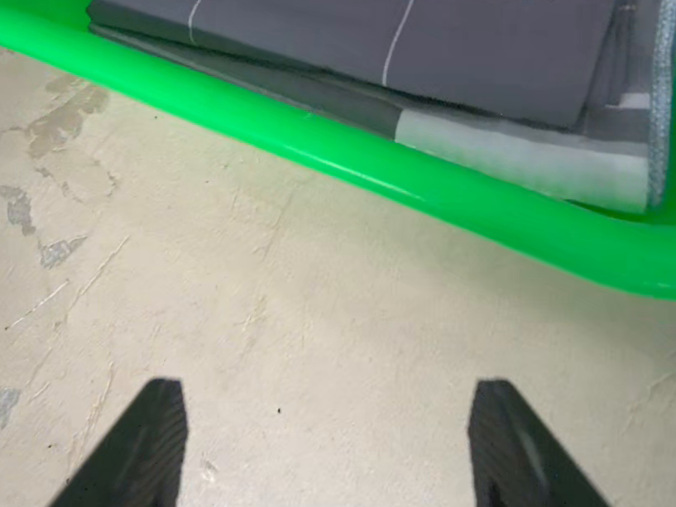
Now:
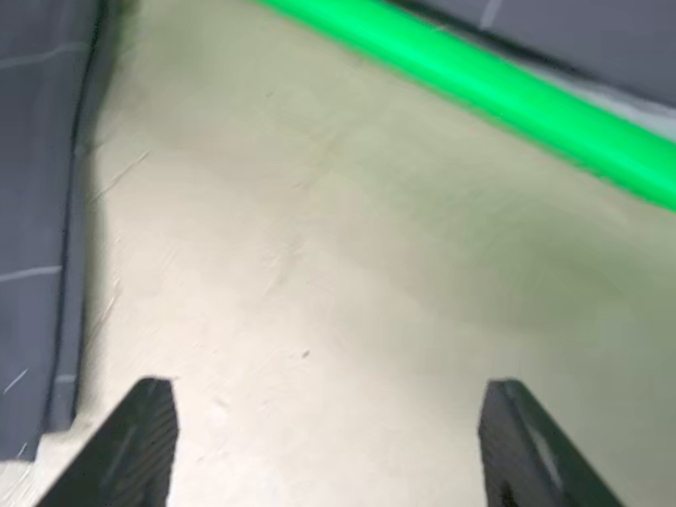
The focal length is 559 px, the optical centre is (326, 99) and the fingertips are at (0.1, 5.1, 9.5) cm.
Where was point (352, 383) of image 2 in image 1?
[323, 432]
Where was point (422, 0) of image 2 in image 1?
[326, 67]
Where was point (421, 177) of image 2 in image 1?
[369, 224]
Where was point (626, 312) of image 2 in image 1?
[574, 328]
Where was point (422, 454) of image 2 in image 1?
[392, 494]
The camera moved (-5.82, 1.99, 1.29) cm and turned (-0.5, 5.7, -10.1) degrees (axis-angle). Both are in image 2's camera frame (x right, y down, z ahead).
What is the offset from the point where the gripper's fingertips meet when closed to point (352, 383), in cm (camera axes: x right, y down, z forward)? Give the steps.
In image 1: (323, 432)
Lens distortion: small
Corrected for the turn = (323, 432) rotated by (0.5, -5.7, 10.1) degrees = (209, 418)
Disparity in x = 209 - 352 = -143 px
Pixels from centre = 209 - 326 = -117 px
Depth = (focal length * move right - pixels from centre * move ahead) / disparity = (559 * (-5.82) - (-117) * 1.29) / (-143) = (-3253.38 - (-150.93)) / (-143) = -3102.45 / (-143) = 21.7 cm
Right of the camera ~ 1.0 cm
Down from the camera ~ 10.3 cm
From the fingertips = (right, down, depth) - fingertips = (1.0, 10.3, 21.7) - (0.1, 5.1, 9.5) = (0.9, 5.2, 12.2) cm
Between the fingers? no
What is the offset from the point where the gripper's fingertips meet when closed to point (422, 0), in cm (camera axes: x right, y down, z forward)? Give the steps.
In image 1: (326, 67)
Lens distortion: small
Corrected for the turn = (326, 67) rotated by (0.5, -5.7, 10.1) degrees = (277, 58)
Disparity in x = 277 - 422 = -145 px
Pixels from centre = 277 - 326 = -49 px
Depth = (focal length * move right - pixels from centre * move ahead) / disparity = (559 * (-5.82) - (-49) * 1.29) / (-145) = (-3253.38 - (-63.21)) / (-145) = -3190.17 / (-145) = 22.0 cm
Right of the camera ~ 3.8 cm
Down from the camera ~ -3.6 cm
From the fingertips = (right, down, depth) - fingertips = (3.8, -3.6, 22.0) - (0.1, 5.1, 9.5) = (3.7, -8.7, 12.5) cm
Between the fingers? no
